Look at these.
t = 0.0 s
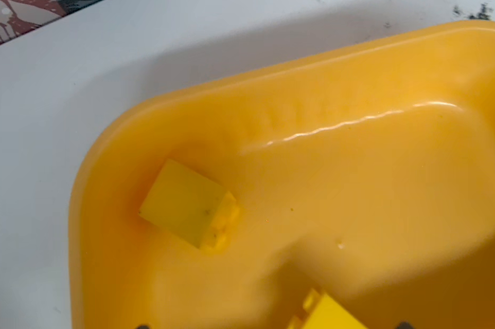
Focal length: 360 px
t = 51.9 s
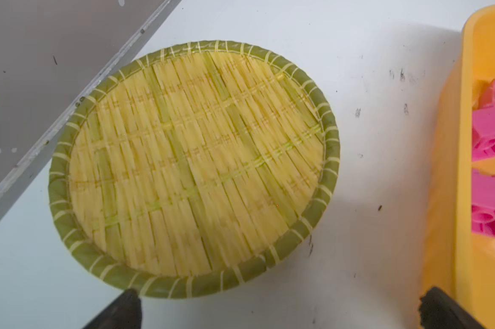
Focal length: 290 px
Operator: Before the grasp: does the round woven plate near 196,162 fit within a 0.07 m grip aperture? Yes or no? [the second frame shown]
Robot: no
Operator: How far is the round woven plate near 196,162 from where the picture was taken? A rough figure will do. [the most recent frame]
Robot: 0.19 m or so.
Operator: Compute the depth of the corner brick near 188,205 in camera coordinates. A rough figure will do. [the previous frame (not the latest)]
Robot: 0.19 m.
